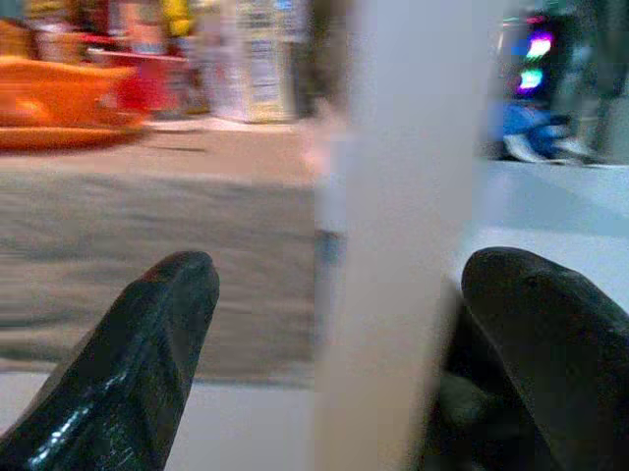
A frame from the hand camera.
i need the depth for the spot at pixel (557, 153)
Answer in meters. about 1.054 meters
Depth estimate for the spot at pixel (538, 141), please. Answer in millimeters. about 1047 millimeters
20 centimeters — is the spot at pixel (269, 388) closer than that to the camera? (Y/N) N
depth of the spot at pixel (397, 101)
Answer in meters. about 0.262 meters
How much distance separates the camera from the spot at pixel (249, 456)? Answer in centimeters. about 41.5 centimeters
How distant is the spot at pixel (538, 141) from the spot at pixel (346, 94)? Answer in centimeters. about 97.6 centimeters
